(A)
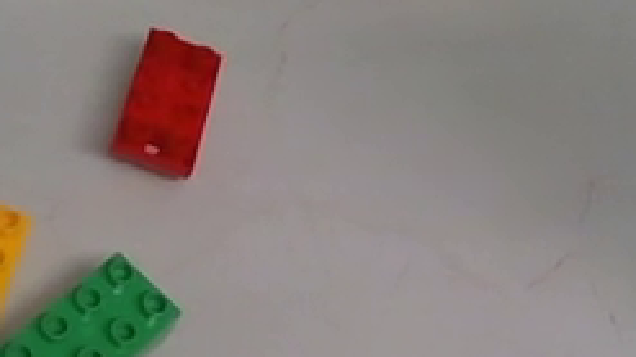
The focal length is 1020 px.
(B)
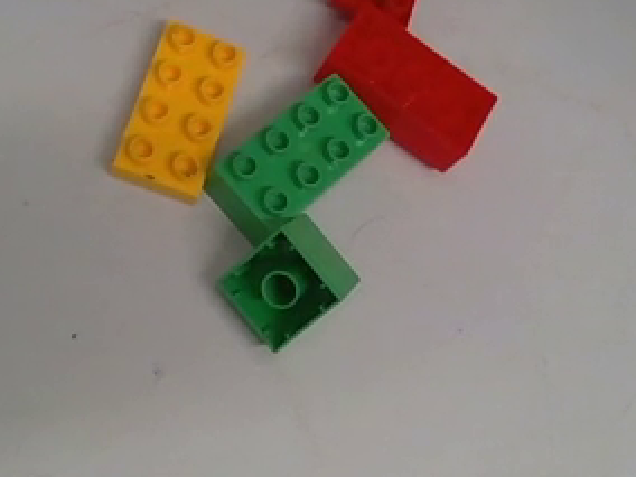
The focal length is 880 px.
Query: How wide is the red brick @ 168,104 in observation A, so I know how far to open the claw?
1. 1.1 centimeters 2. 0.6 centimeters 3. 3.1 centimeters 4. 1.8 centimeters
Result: 3.
